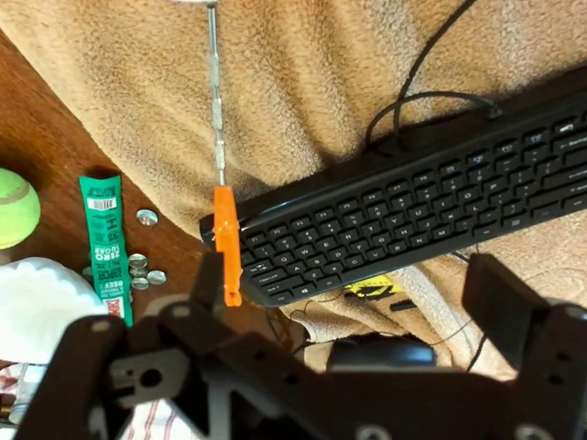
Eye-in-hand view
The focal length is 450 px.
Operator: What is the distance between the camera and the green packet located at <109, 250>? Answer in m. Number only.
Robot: 0.40
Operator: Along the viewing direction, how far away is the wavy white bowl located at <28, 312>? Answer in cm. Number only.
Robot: 41
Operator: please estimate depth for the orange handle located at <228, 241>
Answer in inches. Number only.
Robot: 12
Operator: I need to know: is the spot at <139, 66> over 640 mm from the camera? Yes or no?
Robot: No
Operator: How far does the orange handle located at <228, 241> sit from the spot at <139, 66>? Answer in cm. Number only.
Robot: 13
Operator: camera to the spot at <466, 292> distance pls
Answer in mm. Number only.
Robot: 166
